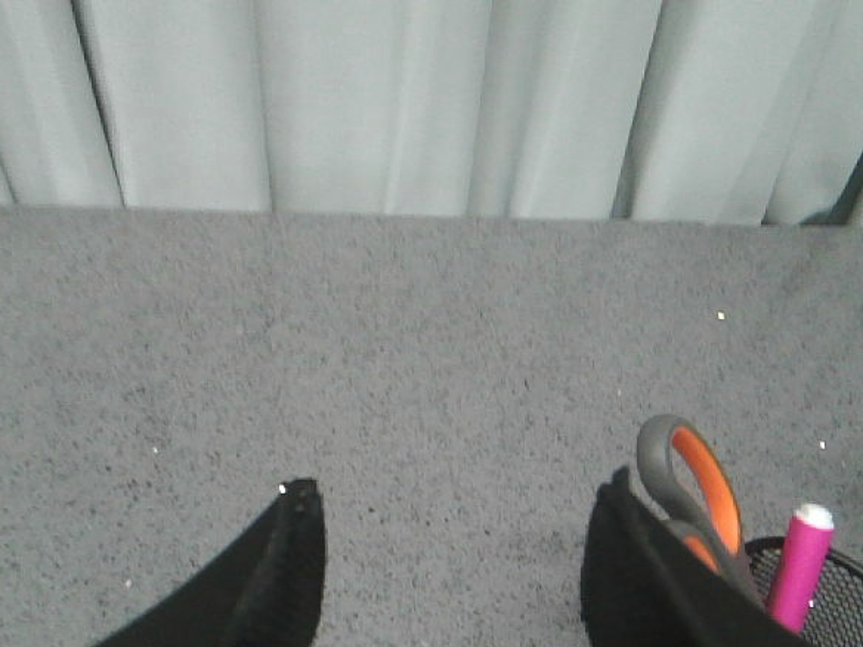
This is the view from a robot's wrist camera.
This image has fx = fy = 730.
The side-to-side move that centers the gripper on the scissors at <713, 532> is 8.8 cm right.
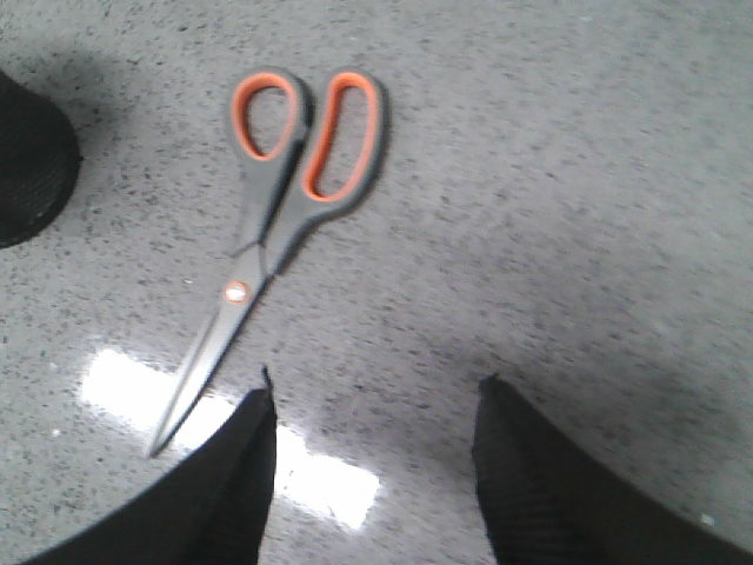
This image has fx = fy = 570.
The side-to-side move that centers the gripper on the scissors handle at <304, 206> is 3.3 cm left.
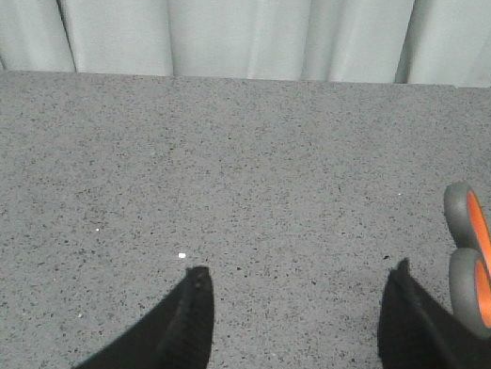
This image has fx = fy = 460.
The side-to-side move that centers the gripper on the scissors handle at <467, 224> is 7.6 cm right.
